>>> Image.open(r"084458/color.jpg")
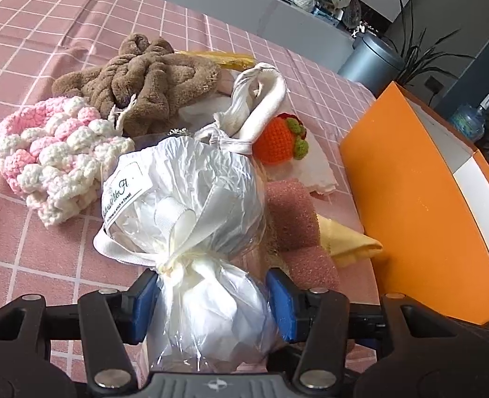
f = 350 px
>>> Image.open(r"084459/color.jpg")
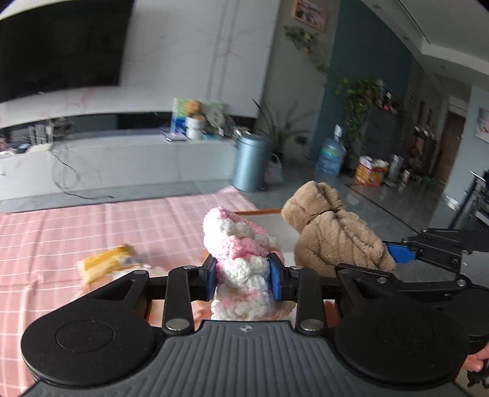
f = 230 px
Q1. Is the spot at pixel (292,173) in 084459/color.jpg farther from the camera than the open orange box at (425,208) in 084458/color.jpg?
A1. Yep

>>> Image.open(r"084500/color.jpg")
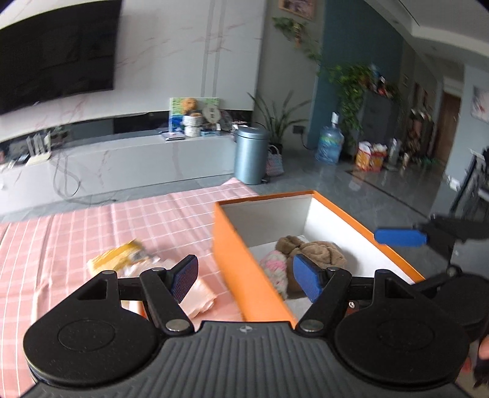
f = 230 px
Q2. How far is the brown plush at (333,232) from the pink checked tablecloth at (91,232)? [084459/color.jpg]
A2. 47.0 cm

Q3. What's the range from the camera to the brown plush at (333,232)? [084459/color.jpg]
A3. 17.3 cm

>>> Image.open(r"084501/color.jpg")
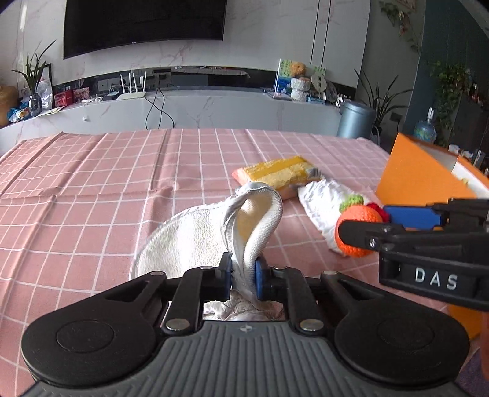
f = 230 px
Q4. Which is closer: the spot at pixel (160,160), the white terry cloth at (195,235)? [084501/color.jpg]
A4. The white terry cloth at (195,235)

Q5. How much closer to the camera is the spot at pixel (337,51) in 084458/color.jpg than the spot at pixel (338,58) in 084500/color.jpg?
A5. 43.6 cm

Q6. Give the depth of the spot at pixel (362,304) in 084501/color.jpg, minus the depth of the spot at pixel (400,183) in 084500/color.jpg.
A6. -220.5 cm

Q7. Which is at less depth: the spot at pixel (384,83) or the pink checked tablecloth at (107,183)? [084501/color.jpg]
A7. The pink checked tablecloth at (107,183)

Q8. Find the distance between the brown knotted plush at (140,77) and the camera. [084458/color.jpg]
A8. 23.8 cm

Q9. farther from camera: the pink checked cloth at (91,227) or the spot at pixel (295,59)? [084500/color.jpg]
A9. The spot at pixel (295,59)

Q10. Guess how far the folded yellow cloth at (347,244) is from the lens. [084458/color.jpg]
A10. 26.3 cm

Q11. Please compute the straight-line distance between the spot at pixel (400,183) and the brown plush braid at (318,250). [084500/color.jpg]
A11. 260.3 cm

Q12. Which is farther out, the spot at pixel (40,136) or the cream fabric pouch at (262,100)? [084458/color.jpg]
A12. The cream fabric pouch at (262,100)

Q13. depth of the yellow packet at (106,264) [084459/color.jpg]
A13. 30.1 cm

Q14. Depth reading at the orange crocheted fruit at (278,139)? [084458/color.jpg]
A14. 28.7 cm

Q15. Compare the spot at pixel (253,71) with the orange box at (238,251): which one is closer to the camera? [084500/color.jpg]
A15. The orange box at (238,251)

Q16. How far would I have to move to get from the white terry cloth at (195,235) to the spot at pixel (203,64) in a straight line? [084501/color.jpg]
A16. 161.9 cm

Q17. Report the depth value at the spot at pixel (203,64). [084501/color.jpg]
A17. 138.4 cm

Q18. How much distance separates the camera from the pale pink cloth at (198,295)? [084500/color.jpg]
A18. 30.5 cm

